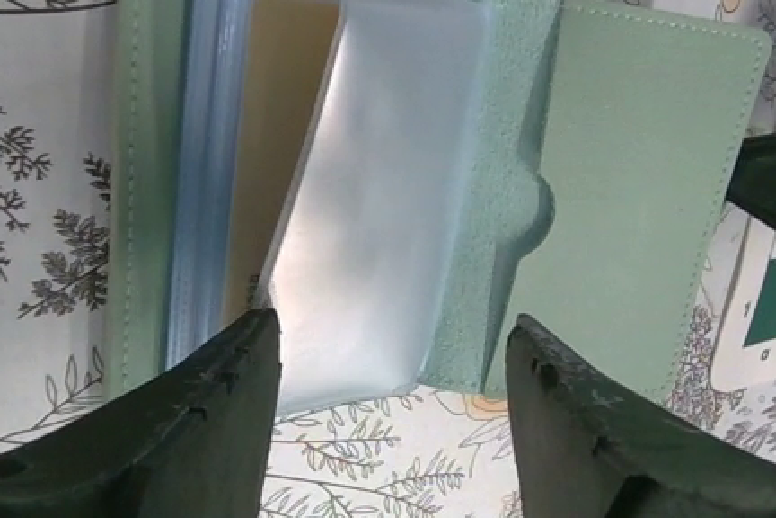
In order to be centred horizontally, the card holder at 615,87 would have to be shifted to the left.
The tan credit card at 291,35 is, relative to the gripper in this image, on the left.
